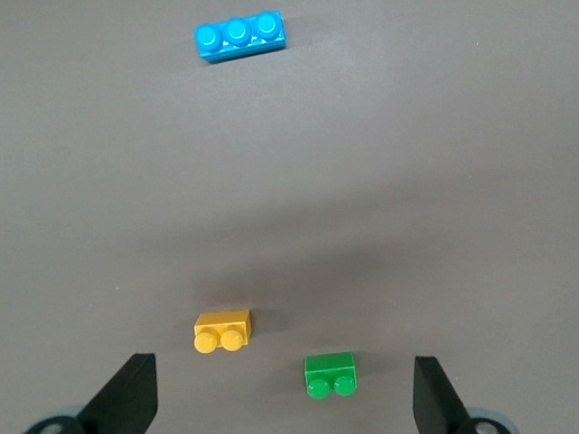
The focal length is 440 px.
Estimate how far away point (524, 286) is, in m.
0.572
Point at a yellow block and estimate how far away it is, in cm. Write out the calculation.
Location: (217, 329)
Opposite edges: (195, 333), (251, 328)
Span in pixels = √((251 - 195)² + (333 - 328)²) = 56 px
Physical span ≈ 6.7 cm
Distance = focal length · physical span / span in pixels = 440 · 6.7 / 56 = 52.6 cm
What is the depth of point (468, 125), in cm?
53.2
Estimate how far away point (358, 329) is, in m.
0.574
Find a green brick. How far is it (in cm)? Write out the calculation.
Location: (332, 370)
Opposite edges: (305, 378), (355, 372)
Span in pixels = √((355 - 305)² + (378 - 372)²) = 50 px
Physical span ≈ 6.3 cm
Distance = focal length · physical span / span in pixels = 440 · 6.3 / 50 = 55.4 cm
